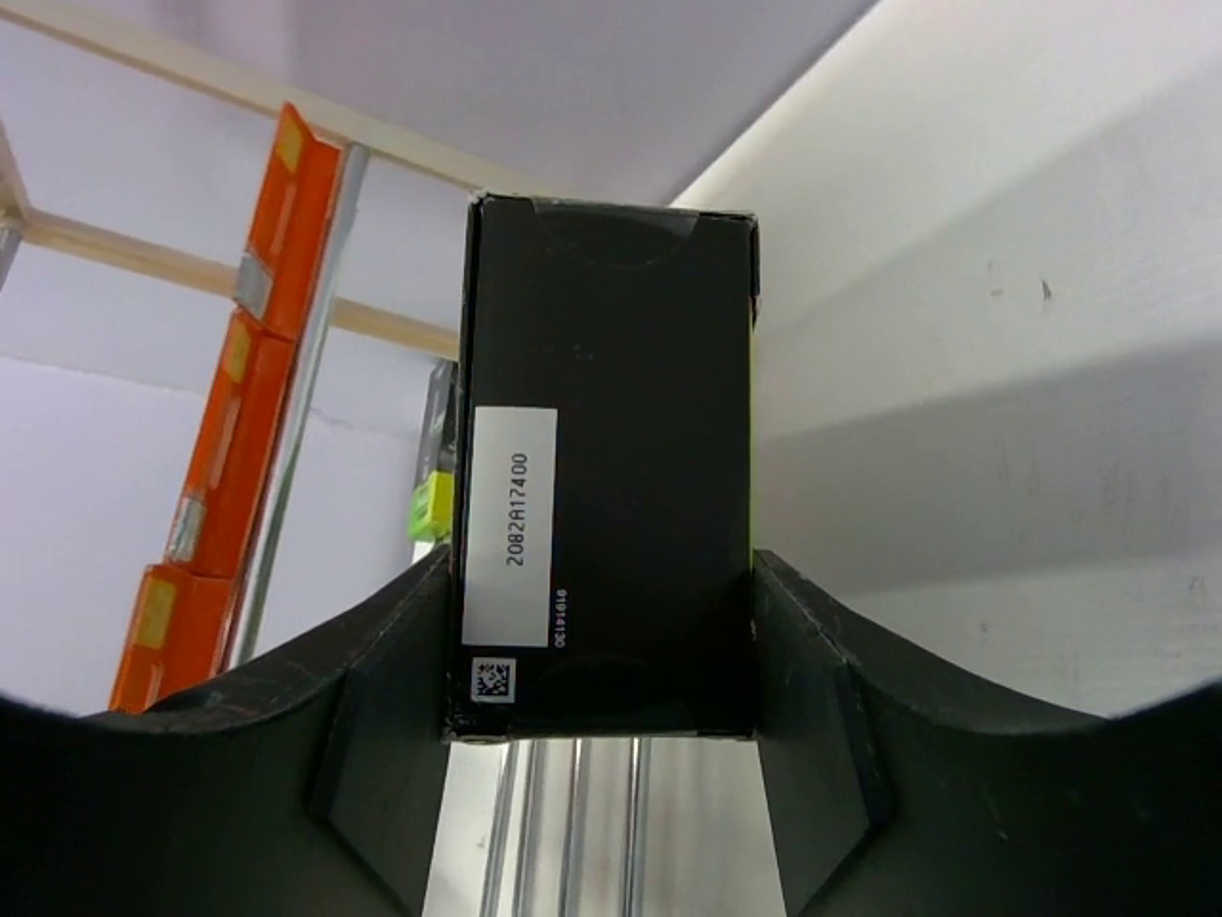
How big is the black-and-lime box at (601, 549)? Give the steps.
Actual size ~ 8.9 cm
Endpoints: (601, 735), (603, 206)
Apparent size = sqrt((603 - 601)**2 + (735 - 206)**2) = 529 px
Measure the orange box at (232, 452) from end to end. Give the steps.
Actual size ~ 9.8 cm
Endpoints: (199, 573), (266, 334)
Apparent size = sqrt((266 - 199)**2 + (573 - 334)**2) = 248 px
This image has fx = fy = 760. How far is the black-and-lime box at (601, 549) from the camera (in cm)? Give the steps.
Distance from the camera = focal length * actual size / apparent size = 760 * 8.9 / 529 = 12.8 cm
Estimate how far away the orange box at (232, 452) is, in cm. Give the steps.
Distance from the camera = focal length * actual size / apparent size = 760 * 9.8 / 248 = 30.0 cm
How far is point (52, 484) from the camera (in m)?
0.810
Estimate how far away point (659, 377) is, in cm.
12.8
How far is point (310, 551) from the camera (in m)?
0.916
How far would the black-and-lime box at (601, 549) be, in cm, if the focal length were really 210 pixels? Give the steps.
Distance from the camera = focal length * actual size / apparent size = 210 * 8.9 / 529 = 3.5 cm
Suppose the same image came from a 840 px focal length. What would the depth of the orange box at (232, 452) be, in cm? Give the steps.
Distance from the camera = focal length * actual size / apparent size = 840 * 9.8 / 248 = 33.2 cm
